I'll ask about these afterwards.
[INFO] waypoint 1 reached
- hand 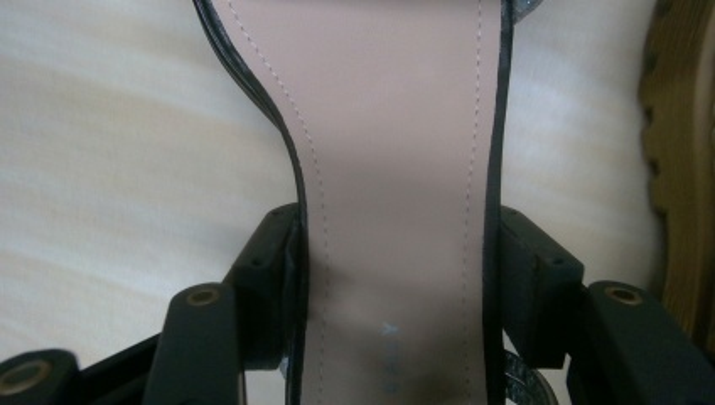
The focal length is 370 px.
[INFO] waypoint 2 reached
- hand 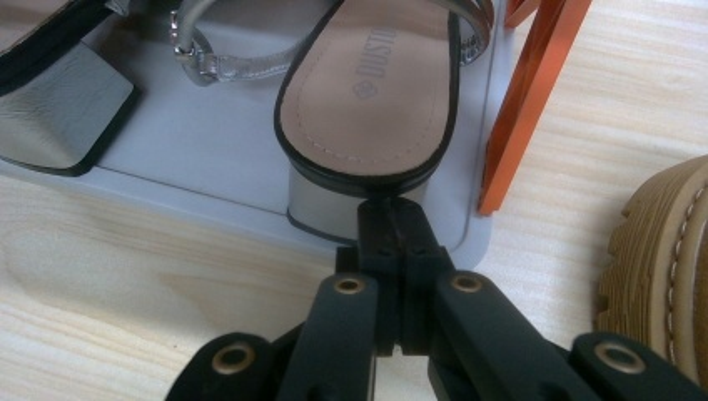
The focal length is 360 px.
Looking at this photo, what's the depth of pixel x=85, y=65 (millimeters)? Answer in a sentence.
Judging by eye, pixel x=85, y=65 is 137 millimeters from the camera.
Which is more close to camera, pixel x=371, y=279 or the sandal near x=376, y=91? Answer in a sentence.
Out of pixel x=371, y=279 and the sandal near x=376, y=91, closest to the camera is pixel x=371, y=279.
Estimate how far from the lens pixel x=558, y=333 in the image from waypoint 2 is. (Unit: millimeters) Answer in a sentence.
In camera coordinates, pixel x=558, y=333 in the image from waypoint 2 has a depth of 139 millimeters.
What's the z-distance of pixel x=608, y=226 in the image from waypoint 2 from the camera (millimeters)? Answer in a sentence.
Pixel x=608, y=226 in the image from waypoint 2 is at a depth of 157 millimeters.
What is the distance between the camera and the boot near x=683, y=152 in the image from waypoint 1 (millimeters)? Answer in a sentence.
The camera's distance to the boot near x=683, y=152 in the image from waypoint 1 comes out to 124 millimeters.
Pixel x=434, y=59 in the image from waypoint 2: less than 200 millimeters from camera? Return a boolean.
true
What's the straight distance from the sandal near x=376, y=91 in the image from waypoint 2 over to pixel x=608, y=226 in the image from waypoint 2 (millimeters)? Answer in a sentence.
Taking depth into account, the sandal near x=376, y=91 in the image from waypoint 2 and pixel x=608, y=226 in the image from waypoint 2 are 129 millimeters apart.
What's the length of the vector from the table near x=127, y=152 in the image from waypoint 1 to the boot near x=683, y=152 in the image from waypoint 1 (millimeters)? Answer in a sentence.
From the table near x=127, y=152 in the image from waypoint 1 to the boot near x=683, y=152 in the image from waypoint 1 it is 211 millimeters.
